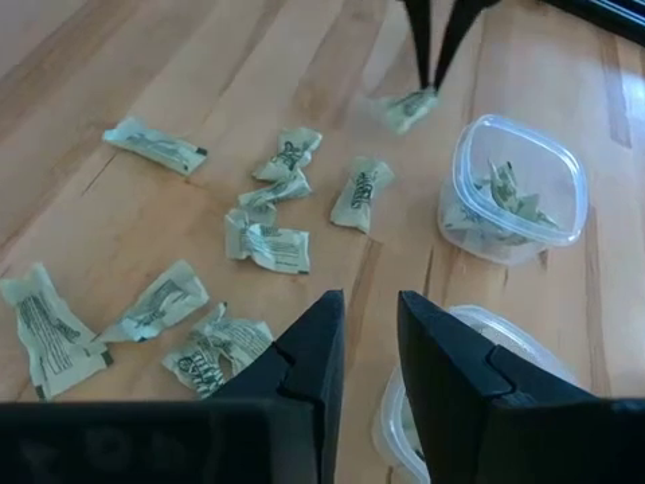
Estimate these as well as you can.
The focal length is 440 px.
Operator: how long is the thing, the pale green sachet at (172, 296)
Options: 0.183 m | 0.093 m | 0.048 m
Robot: 0.048 m
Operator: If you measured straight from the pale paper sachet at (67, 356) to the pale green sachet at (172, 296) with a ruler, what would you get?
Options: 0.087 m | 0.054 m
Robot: 0.054 m
